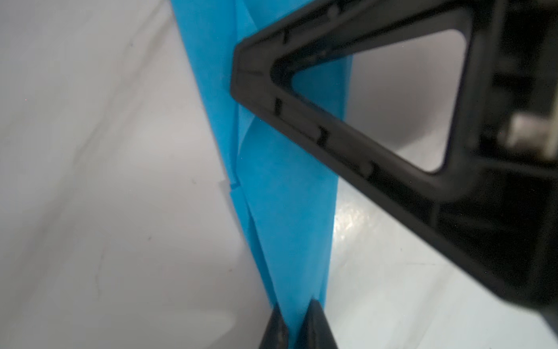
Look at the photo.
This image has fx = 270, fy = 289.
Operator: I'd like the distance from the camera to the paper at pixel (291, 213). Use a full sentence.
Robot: The distance from the camera to the paper at pixel (291, 213) is 9.5 cm.
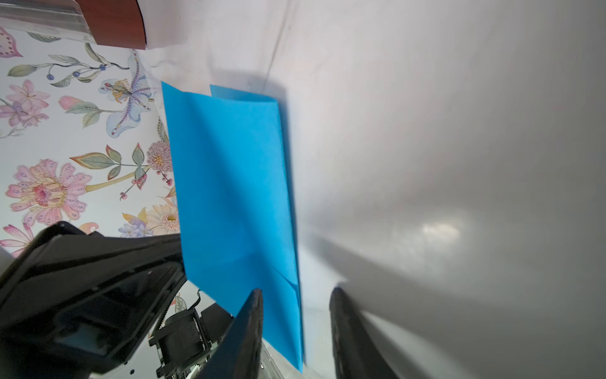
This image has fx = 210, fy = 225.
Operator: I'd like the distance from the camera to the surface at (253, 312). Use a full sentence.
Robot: The distance from the camera to the surface at (253, 312) is 7.7 cm.
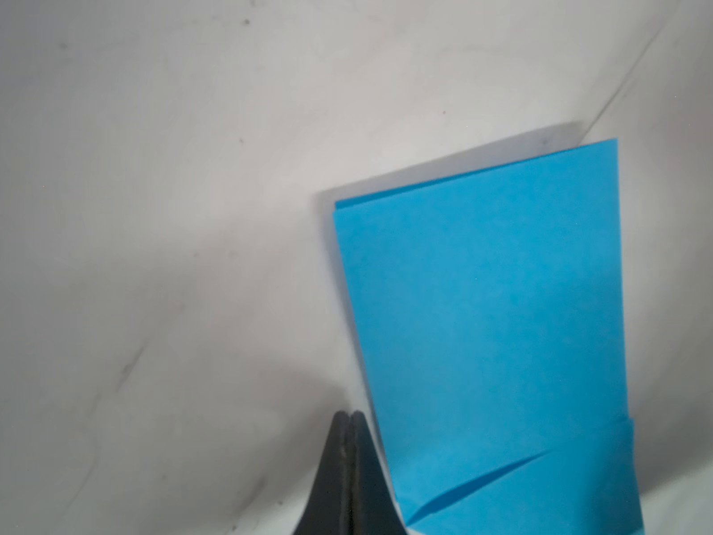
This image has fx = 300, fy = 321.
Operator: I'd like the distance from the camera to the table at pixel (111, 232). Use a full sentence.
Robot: The distance from the camera to the table at pixel (111, 232) is 7.8 cm.
